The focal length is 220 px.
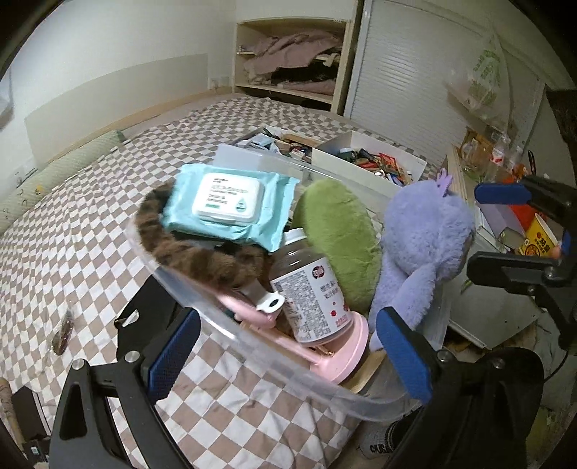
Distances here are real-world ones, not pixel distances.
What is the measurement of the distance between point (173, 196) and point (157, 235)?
0.213ft

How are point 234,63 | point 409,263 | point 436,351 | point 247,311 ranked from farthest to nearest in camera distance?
point 234,63 > point 247,311 > point 409,263 > point 436,351

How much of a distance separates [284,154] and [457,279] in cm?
61.6

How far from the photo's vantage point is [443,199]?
0.528ft

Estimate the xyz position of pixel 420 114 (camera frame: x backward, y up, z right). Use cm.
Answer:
(-79.3, 64.8, 65.6)

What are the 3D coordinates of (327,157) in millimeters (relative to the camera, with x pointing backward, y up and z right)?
(-582, 252, 115)

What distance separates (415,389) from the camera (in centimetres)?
6.2

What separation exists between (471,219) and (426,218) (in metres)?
0.050

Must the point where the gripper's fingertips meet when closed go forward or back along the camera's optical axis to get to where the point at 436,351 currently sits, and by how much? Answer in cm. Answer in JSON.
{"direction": "back", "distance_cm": 6.4}

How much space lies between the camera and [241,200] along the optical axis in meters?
0.231

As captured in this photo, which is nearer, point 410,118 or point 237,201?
point 237,201

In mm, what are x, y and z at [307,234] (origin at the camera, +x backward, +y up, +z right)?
(-263, 15, 26)

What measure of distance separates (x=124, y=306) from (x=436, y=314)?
50.5 centimetres

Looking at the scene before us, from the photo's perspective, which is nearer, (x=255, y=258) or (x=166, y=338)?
(x=166, y=338)

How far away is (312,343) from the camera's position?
0.206 m

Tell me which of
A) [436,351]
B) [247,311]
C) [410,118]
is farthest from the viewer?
[410,118]

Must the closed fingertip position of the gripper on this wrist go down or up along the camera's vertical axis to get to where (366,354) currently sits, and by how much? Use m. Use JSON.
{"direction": "down", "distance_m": 0.091}

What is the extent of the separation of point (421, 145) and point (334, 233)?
1031 millimetres

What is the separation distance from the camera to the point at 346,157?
65.1cm

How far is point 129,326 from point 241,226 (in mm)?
293

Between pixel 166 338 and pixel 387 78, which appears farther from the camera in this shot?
pixel 387 78

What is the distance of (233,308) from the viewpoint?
195 millimetres

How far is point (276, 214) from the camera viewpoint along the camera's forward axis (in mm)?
232

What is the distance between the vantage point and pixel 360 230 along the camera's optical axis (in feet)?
0.791

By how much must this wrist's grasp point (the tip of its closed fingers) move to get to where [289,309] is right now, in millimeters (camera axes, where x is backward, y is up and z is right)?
(-82, -27, 4)

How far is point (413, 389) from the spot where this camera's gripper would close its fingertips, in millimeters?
87

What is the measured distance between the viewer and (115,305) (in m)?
0.342
